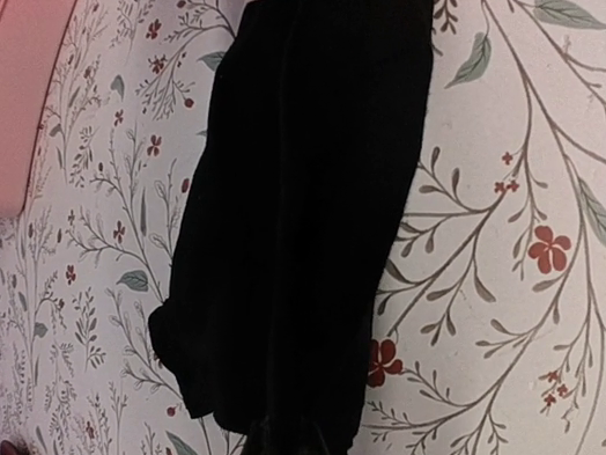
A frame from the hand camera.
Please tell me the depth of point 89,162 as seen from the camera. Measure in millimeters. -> Roughly 270 mm
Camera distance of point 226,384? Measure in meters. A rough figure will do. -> Roughly 0.17 m
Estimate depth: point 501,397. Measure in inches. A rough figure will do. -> Roughly 5 in
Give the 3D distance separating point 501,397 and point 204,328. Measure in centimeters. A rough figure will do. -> Roughly 13 cm
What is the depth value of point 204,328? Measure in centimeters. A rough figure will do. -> Roughly 18 cm
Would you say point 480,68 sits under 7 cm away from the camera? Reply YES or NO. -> NO
